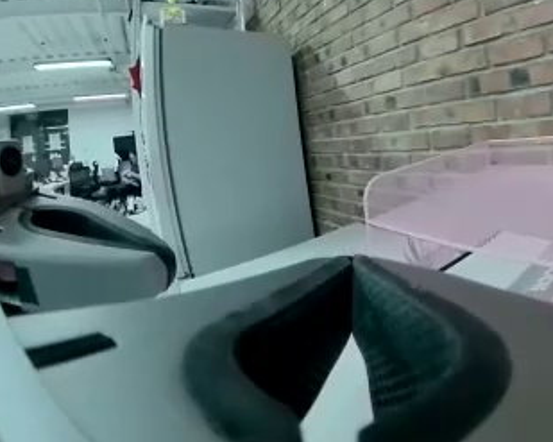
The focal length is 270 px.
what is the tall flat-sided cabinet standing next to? the tall cabinet is next to the brick wall.
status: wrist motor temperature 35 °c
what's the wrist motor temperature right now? the wrist motor is at 35 °c.
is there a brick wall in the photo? yes, there is
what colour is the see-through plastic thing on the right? the see-through plastic thing is pink.
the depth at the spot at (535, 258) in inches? 5.3
